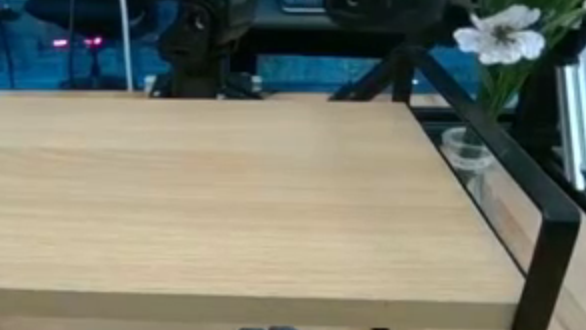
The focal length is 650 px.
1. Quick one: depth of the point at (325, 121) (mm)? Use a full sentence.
The point at (325, 121) has a depth from the camera of 365 millimeters.
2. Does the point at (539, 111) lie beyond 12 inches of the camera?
Yes
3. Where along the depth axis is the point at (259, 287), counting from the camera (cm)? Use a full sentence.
From the lens, the point at (259, 287) is about 21.3 centimeters away.
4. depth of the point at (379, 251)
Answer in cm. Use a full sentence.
The distance from the camera to the point at (379, 251) is 24.1 centimeters.
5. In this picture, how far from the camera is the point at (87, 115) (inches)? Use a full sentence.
In camera coordinates, the point at (87, 115) has a depth of 13.9 inches.
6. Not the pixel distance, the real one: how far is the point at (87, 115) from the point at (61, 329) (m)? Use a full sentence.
A straight line from the point at (87, 115) to the point at (61, 329) would be 0.154 meters long.
